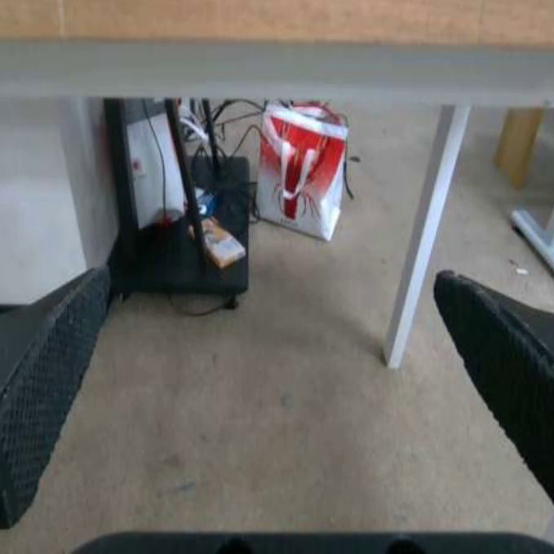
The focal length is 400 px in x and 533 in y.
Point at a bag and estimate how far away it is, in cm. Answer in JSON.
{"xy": [304, 136], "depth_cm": 126.9}
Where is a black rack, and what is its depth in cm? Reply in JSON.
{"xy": [154, 259], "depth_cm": 115.7}
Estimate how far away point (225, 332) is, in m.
1.071
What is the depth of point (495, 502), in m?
0.755
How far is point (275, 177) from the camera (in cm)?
134.3
